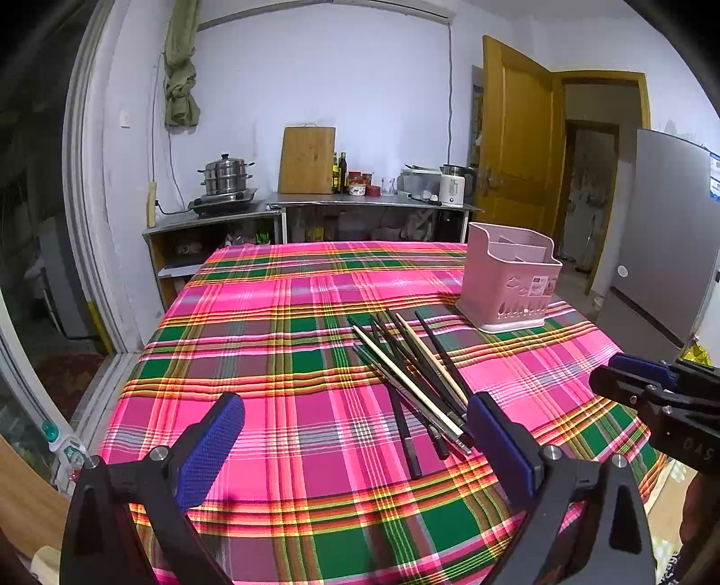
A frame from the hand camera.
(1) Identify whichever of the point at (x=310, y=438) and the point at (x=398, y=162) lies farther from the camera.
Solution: The point at (x=398, y=162).
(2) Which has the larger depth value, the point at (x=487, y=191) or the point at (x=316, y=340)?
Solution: The point at (x=487, y=191).
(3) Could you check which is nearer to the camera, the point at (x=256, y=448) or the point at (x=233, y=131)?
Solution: The point at (x=256, y=448).
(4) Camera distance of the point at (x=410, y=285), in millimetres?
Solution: Approximately 489 millimeters.
